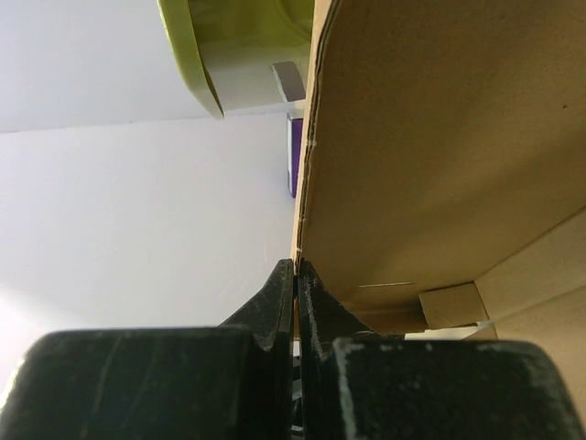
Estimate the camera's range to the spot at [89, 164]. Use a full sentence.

From the viewpoint of this photo, the spot at [89, 164] is 79.8 cm away.

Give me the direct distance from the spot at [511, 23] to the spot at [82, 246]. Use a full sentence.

Going straight from the spot at [511, 23] to the spot at [82, 246] covers 84.0 cm.

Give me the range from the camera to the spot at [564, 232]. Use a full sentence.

The spot at [564, 232] appears at a camera distance of 17.2 cm.

